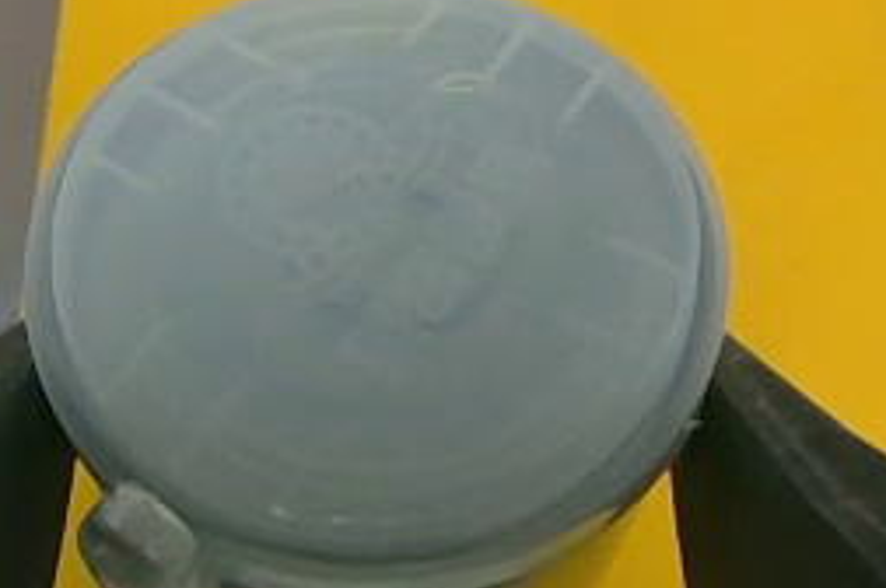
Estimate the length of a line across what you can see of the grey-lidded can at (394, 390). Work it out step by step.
Actual size ≈ 5.6 cm
Opposite edges: (171, 509), (718, 218)
Apparent size = √((718 − 171)² + (509 − 218)²) = 620 px
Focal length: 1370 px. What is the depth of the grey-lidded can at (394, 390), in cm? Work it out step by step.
Depth = focal length × actual size / apparent size = 1370 × 5.6 / 620 = 12.4 cm
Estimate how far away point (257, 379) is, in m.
0.117
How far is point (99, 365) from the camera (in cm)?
11.8
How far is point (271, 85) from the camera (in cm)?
13.5
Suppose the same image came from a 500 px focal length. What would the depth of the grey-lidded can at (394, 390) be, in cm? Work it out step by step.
Depth = focal length × actual size / apparent size = 500 × 5.6 / 620 = 4.5 cm
